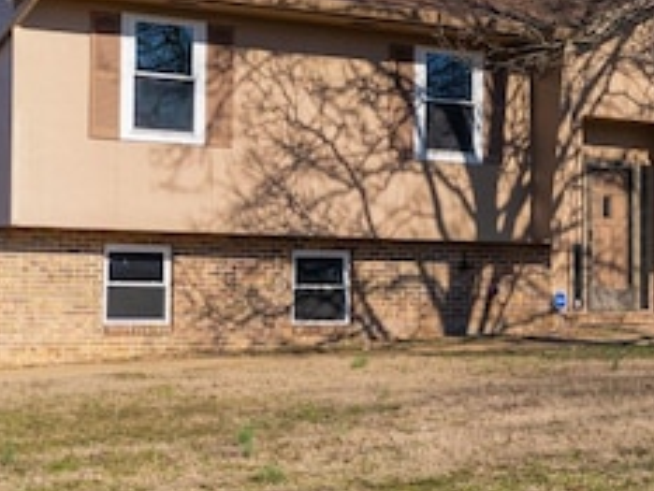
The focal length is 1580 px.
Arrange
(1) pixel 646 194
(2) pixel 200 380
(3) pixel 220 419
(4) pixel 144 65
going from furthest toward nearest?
(1) pixel 646 194
(4) pixel 144 65
(2) pixel 200 380
(3) pixel 220 419

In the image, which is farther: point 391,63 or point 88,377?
point 391,63

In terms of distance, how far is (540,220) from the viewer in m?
19.7

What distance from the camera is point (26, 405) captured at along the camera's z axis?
41.3ft

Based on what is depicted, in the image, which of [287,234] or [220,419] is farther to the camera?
[287,234]

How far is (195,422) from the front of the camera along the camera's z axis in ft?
36.0

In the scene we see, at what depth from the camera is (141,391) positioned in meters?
13.0

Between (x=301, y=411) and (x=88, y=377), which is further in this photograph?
(x=88, y=377)

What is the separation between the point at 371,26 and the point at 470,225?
276 centimetres

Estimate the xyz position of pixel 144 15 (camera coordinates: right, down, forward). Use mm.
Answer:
(-1965, -2481, 16970)

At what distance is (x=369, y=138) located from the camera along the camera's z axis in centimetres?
1857

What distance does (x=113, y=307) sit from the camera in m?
17.4

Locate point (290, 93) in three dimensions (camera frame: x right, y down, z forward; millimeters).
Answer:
(-417, -1736, 18035)

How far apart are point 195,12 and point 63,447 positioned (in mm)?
7991

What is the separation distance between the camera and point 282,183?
59.1 feet

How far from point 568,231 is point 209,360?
5765mm

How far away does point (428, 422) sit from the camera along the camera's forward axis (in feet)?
33.8

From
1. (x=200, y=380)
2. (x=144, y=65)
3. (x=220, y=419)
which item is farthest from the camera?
(x=144, y=65)

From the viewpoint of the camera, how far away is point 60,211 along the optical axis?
16.5 metres

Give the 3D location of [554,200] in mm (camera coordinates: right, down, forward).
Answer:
(2820, -559, 19542)

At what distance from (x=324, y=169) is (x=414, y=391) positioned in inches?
251

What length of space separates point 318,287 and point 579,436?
31.5 feet

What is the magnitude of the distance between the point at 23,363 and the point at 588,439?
898 cm
